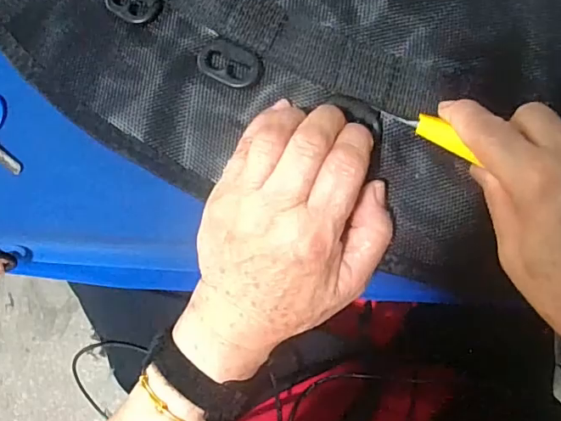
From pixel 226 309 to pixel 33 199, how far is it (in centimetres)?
15.5

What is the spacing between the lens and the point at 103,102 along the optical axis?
1.022 ft

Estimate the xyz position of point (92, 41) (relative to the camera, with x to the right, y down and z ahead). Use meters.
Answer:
(-0.120, -0.114, 0.314)

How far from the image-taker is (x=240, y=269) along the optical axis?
0.287m

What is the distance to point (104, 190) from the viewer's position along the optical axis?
0.326 metres

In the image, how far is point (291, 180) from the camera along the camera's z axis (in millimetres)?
267

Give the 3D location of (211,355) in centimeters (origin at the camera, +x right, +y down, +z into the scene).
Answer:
(-4.1, 8.5, 29.7)

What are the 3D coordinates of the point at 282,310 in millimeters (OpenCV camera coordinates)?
(1, 56, 287)

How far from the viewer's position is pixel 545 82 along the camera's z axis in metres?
0.302

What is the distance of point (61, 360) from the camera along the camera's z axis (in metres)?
1.070

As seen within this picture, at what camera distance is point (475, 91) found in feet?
1.008

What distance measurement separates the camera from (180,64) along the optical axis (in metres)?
0.314

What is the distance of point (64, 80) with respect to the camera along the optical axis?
1.011 feet
